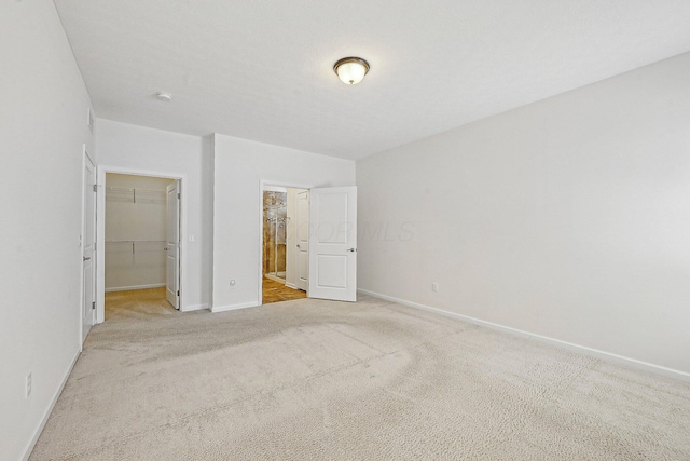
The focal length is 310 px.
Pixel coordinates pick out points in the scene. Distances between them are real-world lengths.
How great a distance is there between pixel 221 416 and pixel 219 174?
3462 mm

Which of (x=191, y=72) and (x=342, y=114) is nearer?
(x=191, y=72)

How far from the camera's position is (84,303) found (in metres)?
3.27

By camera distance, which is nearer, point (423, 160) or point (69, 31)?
point (69, 31)

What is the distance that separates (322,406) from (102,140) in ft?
13.9

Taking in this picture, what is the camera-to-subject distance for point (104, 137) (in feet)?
13.1

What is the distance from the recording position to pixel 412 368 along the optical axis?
272 centimetres

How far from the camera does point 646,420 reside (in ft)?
6.65

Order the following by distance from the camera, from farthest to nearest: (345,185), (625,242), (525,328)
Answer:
1. (345,185)
2. (525,328)
3. (625,242)

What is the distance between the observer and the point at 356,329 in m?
3.79

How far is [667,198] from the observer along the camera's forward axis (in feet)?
8.57

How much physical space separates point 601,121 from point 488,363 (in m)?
2.55

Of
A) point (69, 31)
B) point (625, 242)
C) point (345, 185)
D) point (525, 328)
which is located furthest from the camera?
point (345, 185)

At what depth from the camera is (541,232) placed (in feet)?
11.2

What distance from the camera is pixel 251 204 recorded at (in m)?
4.88

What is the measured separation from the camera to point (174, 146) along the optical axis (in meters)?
4.49

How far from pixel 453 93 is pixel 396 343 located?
2720 millimetres

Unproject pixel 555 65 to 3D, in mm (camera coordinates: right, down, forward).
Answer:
(1837, -1437, 2684)

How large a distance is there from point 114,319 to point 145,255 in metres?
2.54

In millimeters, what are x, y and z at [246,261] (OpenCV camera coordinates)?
(-1550, 491, 4840)

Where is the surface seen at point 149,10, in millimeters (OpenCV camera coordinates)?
(-1300, -1462, 2047)

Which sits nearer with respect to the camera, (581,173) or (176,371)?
(176,371)

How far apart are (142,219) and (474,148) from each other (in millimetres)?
6363
